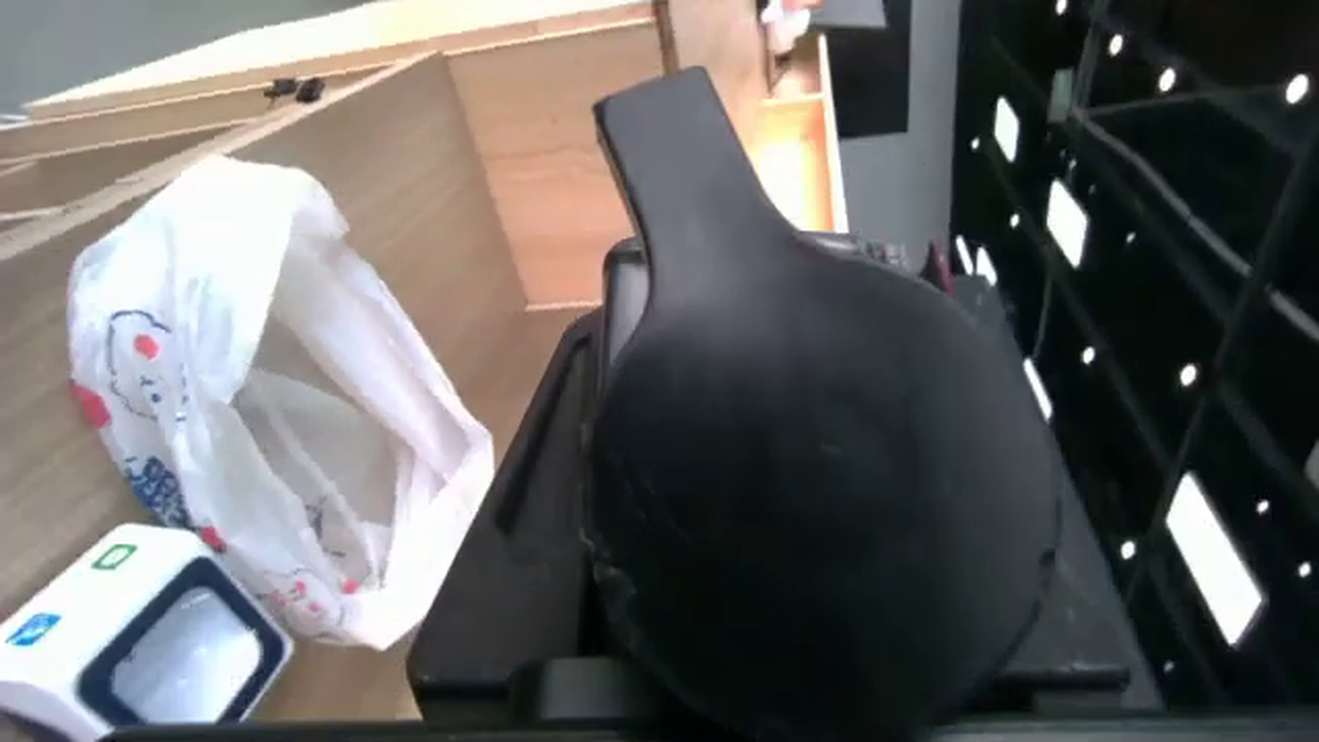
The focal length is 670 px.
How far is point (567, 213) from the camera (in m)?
0.822
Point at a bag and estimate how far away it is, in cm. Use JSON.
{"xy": [291, 392], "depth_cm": 49.6}
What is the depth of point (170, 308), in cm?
35.1
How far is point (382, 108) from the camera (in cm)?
61.6
